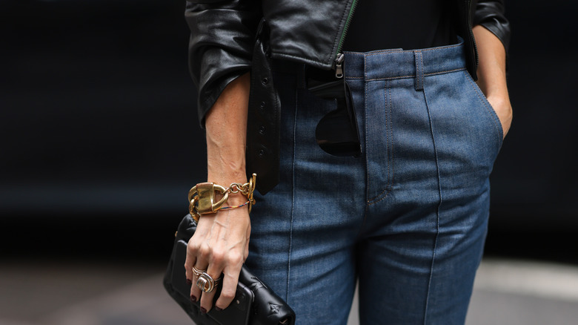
For my depth test, please say which of the gold chunky bracelet at (210,193) and the surface at (486,51) is the farther object. Format: JSON -> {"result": "surface at (486,51)"}
how far away is the belt loop at (419,70) from the camera in this shot
Answer in millimeters. Format: JSON -> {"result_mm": 1084}
Quick one: depth of the black leather belt at (264,117), in millimeters? Format: JSON -> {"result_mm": 1023}
Find the distance between the surface at (236,157) and the camera. Answer in millimeters. Format: JSON -> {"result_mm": 1037}
